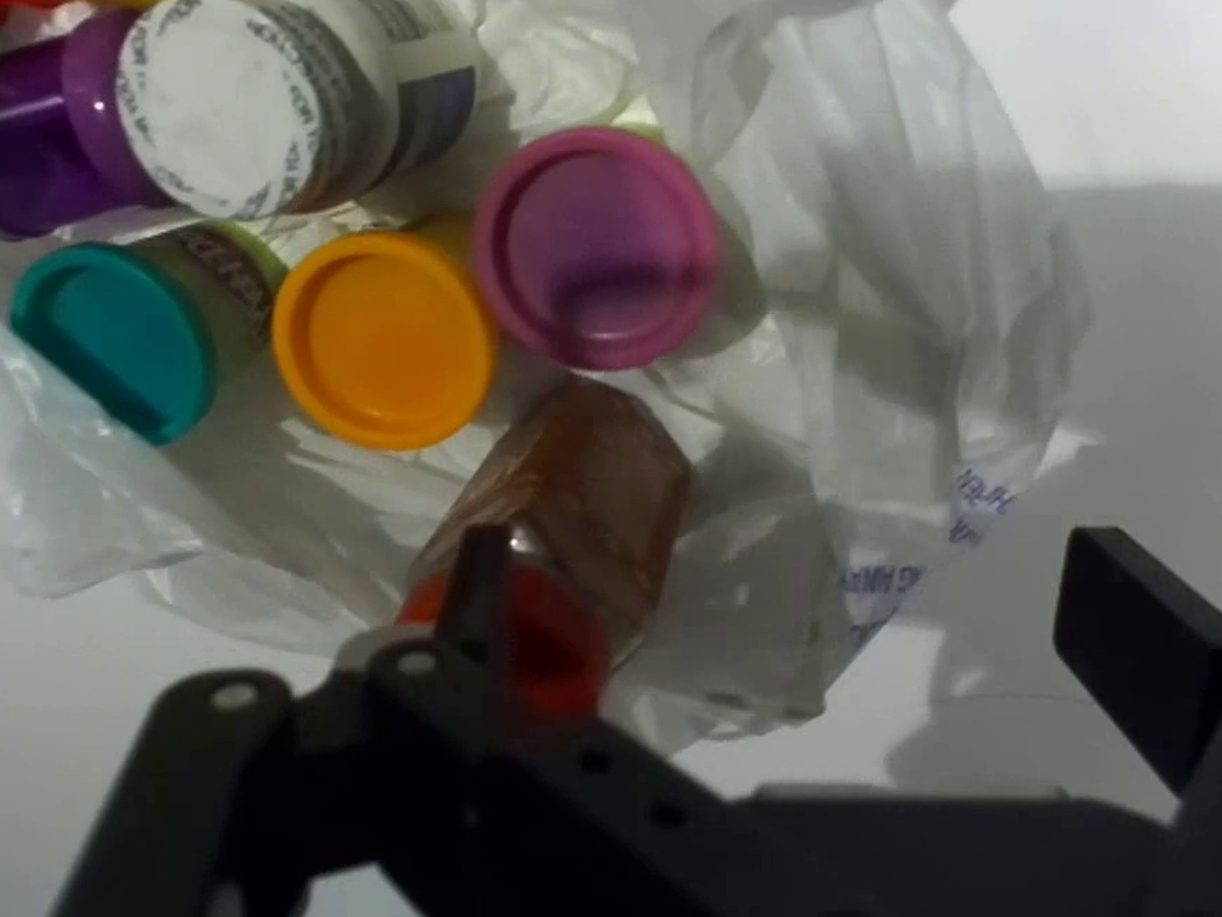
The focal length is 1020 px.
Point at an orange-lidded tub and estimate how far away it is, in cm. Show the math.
Location: (385, 341)
Endpoints: (348, 235), (420, 448)
Apparent size = sqrt((420 - 348)^2 + (448 - 235)^2) = 225 px
Real size ≈ 5.1 cm
Distance from the camera = focal length * real size / apparent size = 1020 * 5.1 / 225 = 23.1 cm
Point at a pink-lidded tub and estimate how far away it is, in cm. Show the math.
Location: (599, 247)
Endpoints: (472, 249), (720, 249)
Apparent size = 720 - 472 = 248 px
Real size ≈ 5.2 cm
Distance from the camera = focal length * real size / apparent size = 1020 * 5.2 / 248 = 21.4 cm
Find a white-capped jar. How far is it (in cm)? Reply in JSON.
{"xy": [223, 102], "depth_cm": 18.1}
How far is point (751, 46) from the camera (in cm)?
19.1
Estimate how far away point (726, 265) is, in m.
0.255
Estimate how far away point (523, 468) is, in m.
0.232
